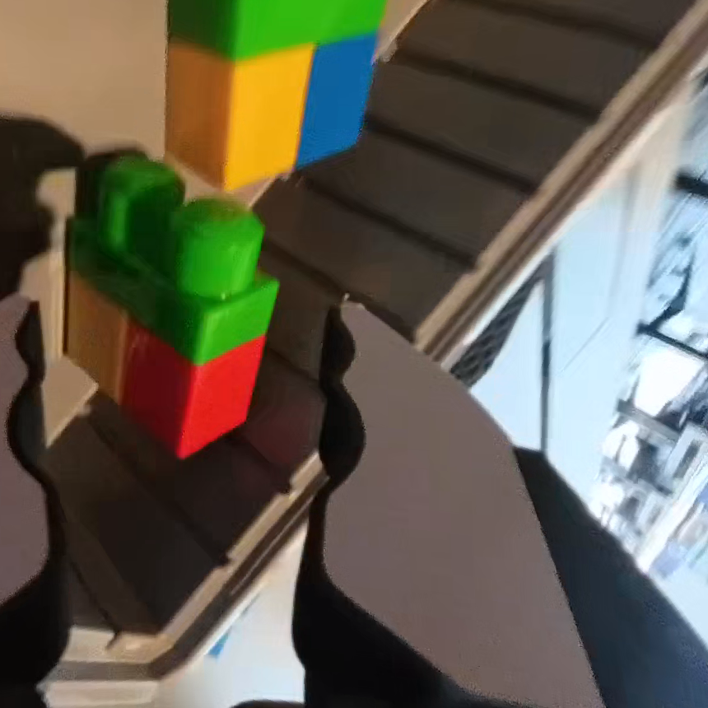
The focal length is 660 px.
(1) Is the surface at (351, 139) in excess of 100mm from the lens?
Solution: yes
(2) Is the surface at (574, 19) farther from the camera than the surface at (122, 76), or is it the other way around?
Solution: The surface at (574, 19), I'd say.
(3) How far away does the surface at (313, 583) sit from the point where this was shot?
Solution: It's 75mm away.
(4) Depth of the surface at (53, 536) from the viewer?
Solution: Somewhere near 70mm.
